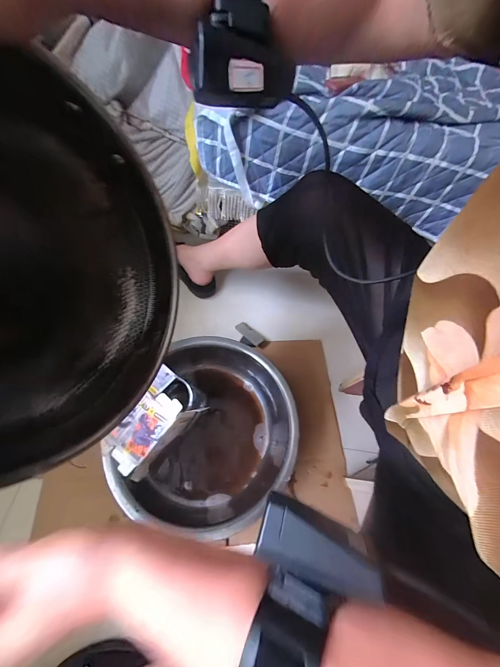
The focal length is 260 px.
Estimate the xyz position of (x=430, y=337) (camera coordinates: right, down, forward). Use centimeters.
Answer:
(15.1, 0.3, 21.7)

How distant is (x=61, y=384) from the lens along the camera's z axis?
301 millimetres

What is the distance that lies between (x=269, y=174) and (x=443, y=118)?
1.078 ft

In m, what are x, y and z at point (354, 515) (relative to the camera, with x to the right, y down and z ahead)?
(0.233, 0.408, 0.584)

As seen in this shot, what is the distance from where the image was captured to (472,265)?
179mm

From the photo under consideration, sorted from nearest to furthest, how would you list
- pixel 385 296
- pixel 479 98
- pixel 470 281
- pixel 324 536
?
pixel 324 536
pixel 470 281
pixel 385 296
pixel 479 98

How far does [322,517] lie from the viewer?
0.165 metres

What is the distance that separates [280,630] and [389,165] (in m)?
0.672

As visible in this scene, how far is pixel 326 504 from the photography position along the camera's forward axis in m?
0.573

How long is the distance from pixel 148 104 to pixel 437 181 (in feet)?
2.050

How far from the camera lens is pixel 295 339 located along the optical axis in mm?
729

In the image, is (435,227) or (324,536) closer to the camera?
(324,536)

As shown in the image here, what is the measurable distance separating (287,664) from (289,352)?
57.9cm

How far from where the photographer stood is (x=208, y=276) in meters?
0.698

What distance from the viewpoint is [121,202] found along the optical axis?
0.317 meters

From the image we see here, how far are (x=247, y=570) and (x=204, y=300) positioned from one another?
625 mm

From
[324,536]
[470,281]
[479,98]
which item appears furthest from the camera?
[479,98]

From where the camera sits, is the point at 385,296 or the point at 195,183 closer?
the point at 385,296

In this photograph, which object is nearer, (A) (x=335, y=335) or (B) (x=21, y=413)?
(B) (x=21, y=413)

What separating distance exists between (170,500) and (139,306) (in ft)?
1.261

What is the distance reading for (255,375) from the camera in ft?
1.962

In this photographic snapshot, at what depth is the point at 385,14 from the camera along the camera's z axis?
0.589 feet

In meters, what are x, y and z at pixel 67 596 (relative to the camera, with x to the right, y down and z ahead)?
(-0.110, 0.158, 0.157)
